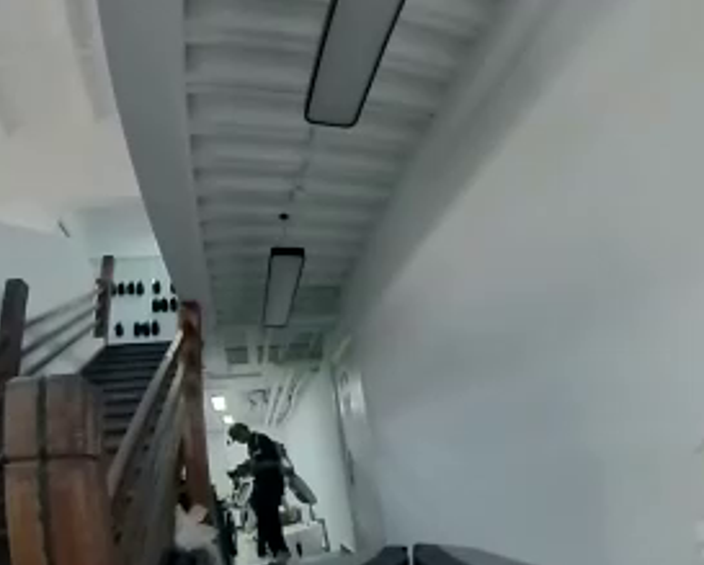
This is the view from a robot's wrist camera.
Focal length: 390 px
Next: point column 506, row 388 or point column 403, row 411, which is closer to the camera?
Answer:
point column 506, row 388
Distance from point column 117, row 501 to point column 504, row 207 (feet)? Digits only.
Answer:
5.1
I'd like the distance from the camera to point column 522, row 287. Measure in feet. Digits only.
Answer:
4.1
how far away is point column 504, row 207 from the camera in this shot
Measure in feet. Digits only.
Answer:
4.5
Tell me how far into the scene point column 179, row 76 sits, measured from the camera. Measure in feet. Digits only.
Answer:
4.9
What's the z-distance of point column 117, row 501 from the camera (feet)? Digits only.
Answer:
3.0
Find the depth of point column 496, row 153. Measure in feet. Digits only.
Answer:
4.6
